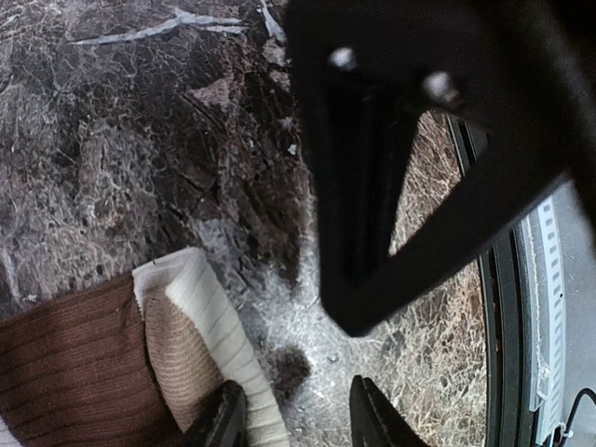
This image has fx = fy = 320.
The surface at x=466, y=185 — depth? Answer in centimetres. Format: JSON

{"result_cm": 4.2}

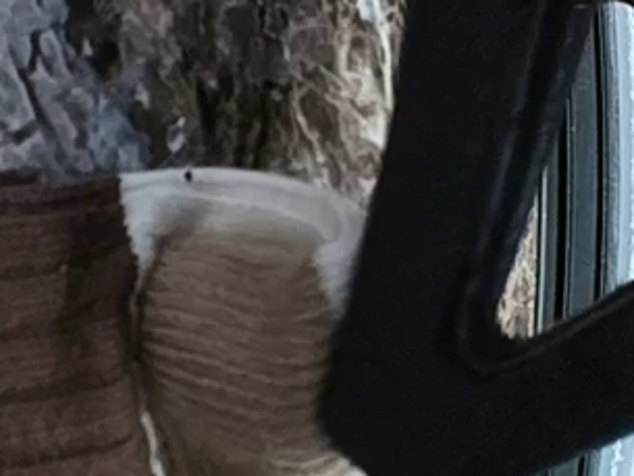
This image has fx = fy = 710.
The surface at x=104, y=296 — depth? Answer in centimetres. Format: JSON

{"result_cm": 7.6}

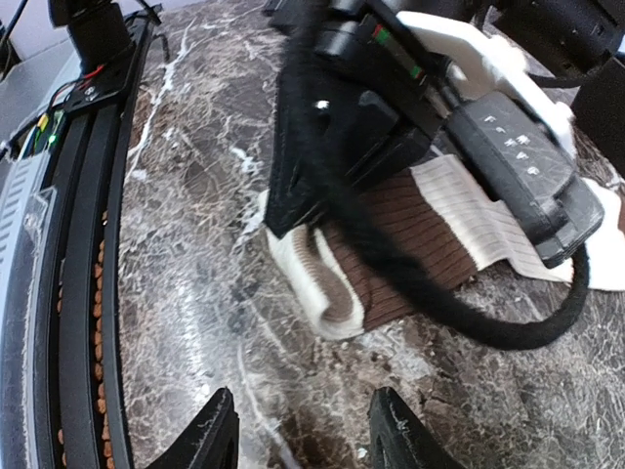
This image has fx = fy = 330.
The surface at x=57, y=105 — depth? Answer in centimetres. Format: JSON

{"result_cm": 26.4}

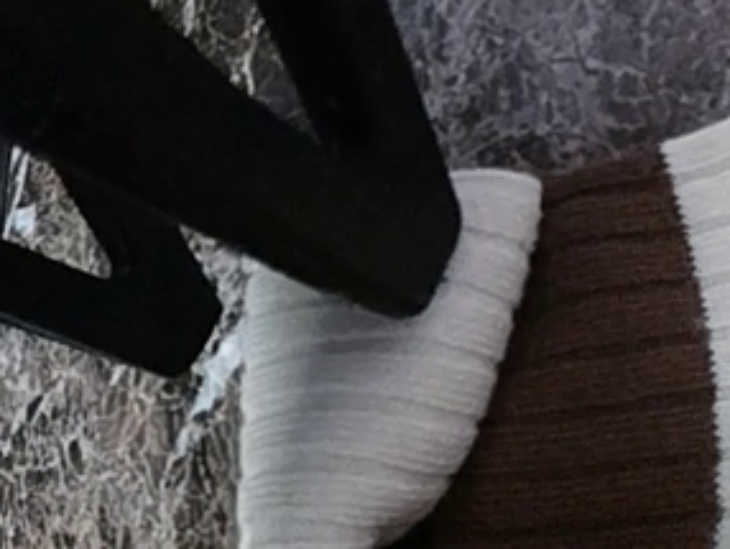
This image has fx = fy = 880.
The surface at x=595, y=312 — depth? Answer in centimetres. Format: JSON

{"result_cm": 9.8}

